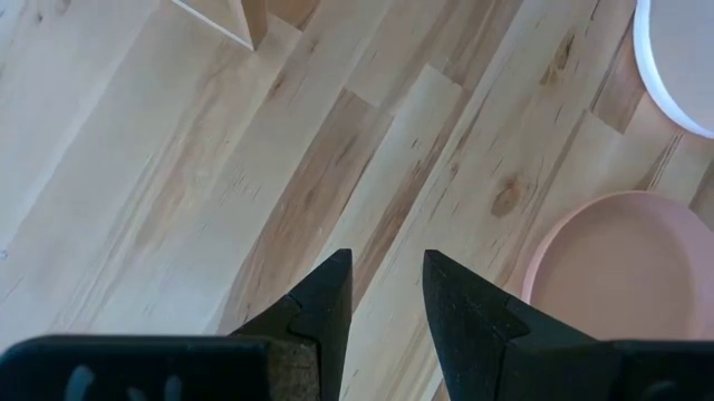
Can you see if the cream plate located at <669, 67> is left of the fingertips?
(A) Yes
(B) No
(B)

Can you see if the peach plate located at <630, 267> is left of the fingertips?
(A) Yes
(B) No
(B)

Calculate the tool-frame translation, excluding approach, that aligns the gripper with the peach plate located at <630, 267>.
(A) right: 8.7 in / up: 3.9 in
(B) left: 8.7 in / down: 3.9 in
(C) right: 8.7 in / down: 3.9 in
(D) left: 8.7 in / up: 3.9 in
(C)

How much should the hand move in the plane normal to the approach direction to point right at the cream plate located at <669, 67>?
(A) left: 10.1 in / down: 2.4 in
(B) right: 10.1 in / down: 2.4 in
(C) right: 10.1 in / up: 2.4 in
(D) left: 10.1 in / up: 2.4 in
(C)

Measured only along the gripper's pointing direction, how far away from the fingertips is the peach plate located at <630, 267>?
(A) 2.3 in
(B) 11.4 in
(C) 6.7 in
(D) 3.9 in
(C)

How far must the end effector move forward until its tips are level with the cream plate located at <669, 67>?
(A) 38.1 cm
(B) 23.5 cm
(B)

